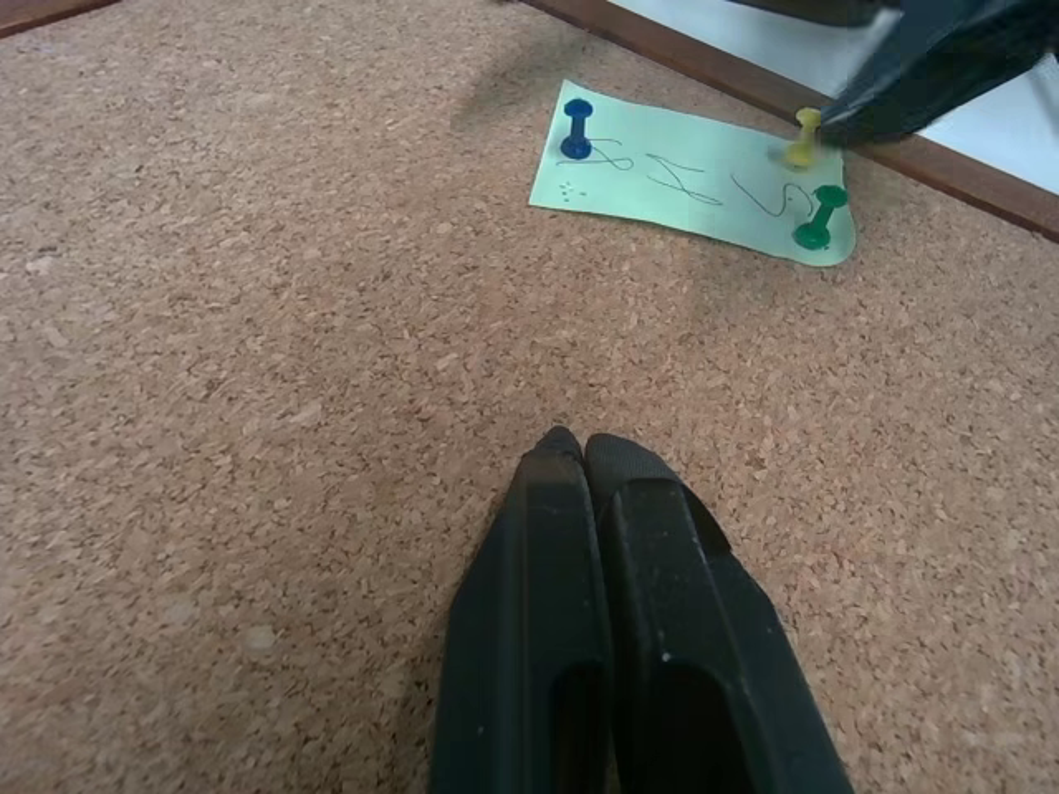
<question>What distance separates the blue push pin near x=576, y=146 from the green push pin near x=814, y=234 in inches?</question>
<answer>2.3 in.</answer>
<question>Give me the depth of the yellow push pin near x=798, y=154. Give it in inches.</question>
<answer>6.7 in.</answer>
